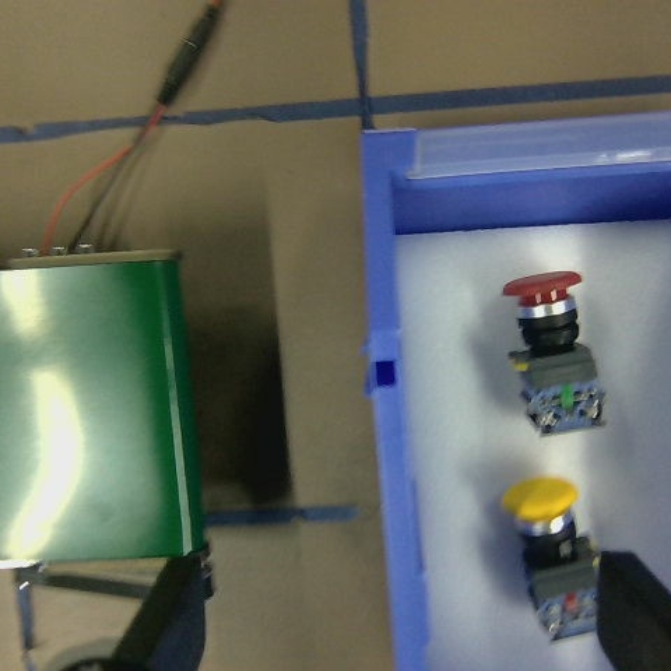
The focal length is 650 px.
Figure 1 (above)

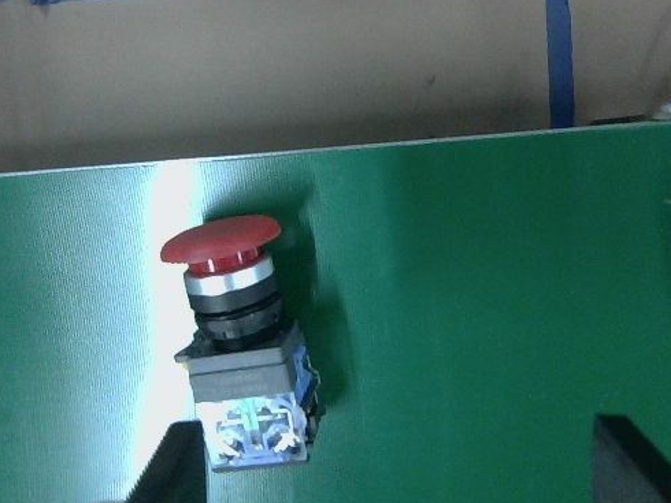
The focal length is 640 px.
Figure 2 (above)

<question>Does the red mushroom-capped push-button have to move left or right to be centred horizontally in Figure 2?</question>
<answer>Right</answer>
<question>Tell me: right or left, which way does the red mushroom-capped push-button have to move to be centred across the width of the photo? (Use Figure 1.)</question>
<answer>Left</answer>
